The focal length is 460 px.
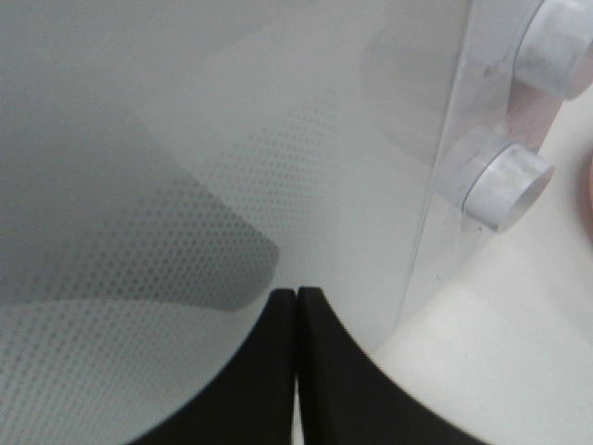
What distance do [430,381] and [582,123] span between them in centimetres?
29.1

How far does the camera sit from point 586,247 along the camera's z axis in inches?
13.37

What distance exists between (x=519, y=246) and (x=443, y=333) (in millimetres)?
98

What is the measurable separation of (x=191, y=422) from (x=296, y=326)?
0.125ft

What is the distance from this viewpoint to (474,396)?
27.4 cm

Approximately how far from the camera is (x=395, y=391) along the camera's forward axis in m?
0.072

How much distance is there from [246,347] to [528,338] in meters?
0.271

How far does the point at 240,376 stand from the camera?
0.252ft

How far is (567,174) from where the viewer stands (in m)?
0.385

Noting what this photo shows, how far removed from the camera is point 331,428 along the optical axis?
0.061 meters

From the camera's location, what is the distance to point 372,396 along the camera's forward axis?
0.071 metres

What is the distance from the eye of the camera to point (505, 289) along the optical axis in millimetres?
322

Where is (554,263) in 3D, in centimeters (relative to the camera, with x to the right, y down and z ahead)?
(18.7, 4.4, 33.3)

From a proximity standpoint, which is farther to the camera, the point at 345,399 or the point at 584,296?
the point at 584,296

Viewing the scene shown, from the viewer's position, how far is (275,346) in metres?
0.087

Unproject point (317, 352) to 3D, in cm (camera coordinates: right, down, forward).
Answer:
(0.4, 2.8, 8.5)

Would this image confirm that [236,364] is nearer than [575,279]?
Yes

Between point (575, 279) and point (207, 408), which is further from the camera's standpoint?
point (575, 279)

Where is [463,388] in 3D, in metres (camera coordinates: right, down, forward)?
(0.101, 0.112, 0.277)

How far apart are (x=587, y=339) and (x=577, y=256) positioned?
0.224ft
